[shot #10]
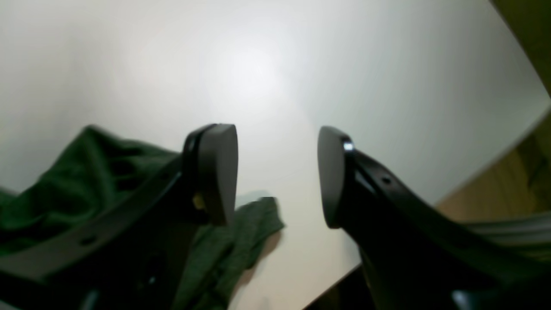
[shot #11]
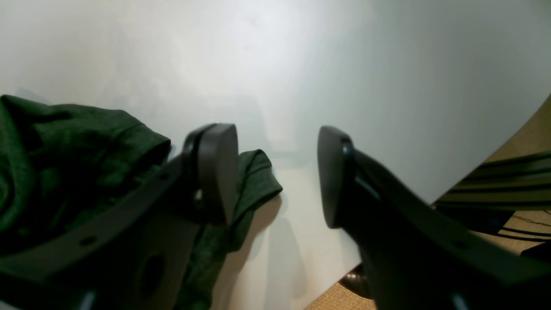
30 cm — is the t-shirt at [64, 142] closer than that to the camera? Yes.
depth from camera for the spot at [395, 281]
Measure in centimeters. Roughly 6.6 cm.
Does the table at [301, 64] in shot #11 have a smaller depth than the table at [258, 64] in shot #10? Yes.
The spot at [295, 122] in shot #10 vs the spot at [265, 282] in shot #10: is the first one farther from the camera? Yes.
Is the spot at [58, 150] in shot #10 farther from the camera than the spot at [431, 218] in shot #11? Yes.
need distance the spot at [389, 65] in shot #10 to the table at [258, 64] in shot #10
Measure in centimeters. Roughly 22.1 cm.
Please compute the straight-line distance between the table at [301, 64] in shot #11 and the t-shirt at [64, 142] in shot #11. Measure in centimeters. Roughly 17.9 cm.
